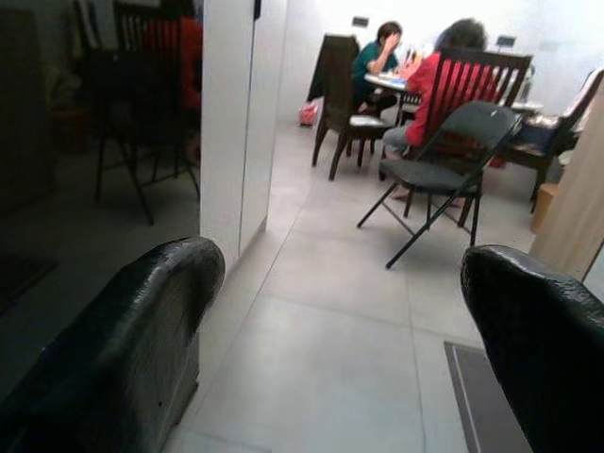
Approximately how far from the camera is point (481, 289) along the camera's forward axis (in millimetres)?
92

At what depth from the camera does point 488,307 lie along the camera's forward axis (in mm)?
89

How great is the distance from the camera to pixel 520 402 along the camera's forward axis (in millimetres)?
84

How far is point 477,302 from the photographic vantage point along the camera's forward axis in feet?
0.313

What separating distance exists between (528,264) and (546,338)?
0.018 meters

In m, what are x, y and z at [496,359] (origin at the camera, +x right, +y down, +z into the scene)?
(0.045, 0.030, 0.088)

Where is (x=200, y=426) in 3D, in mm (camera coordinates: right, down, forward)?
(-251, 485, 926)

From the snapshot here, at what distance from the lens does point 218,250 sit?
0.115 meters

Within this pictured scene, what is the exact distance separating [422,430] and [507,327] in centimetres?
108.5

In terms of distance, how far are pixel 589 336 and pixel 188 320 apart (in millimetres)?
76

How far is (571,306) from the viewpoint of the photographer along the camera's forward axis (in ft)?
0.222

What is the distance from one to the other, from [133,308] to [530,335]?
76mm

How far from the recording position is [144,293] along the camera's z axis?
2.67 inches

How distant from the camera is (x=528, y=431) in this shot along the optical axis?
0.083 meters

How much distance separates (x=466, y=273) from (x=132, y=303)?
0.272 feet

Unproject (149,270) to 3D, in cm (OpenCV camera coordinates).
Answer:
(-3.0, 0.8, 7.3)

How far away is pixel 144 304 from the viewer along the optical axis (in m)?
0.066
